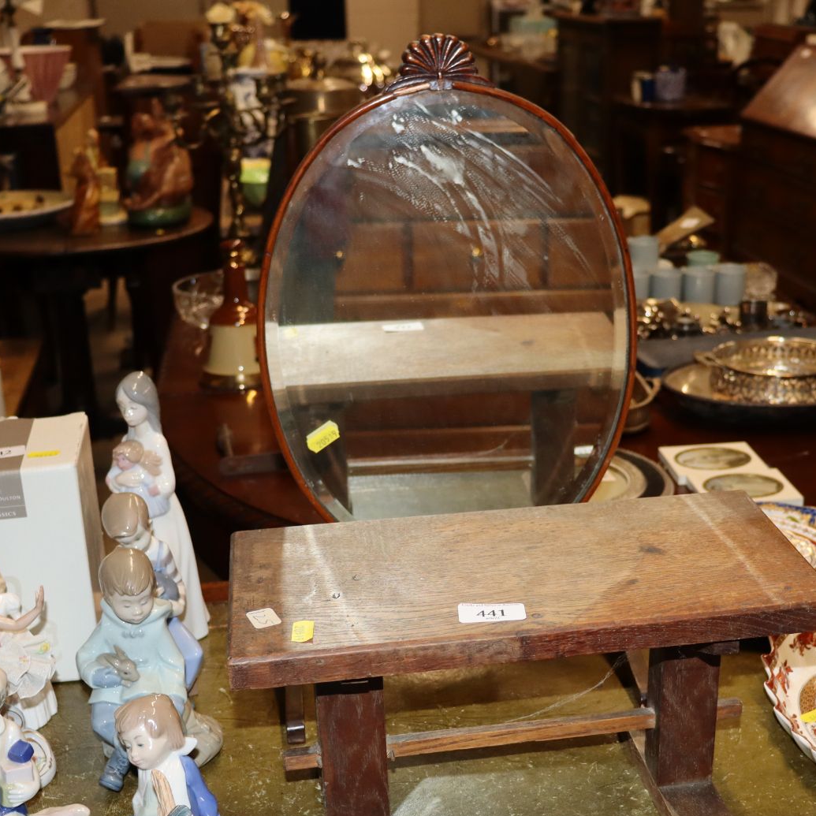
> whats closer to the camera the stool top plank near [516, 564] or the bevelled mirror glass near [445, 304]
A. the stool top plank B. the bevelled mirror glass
A
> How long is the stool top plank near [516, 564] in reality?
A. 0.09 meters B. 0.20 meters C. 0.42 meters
C
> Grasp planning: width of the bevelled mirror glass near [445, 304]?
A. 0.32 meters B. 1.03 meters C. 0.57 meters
A
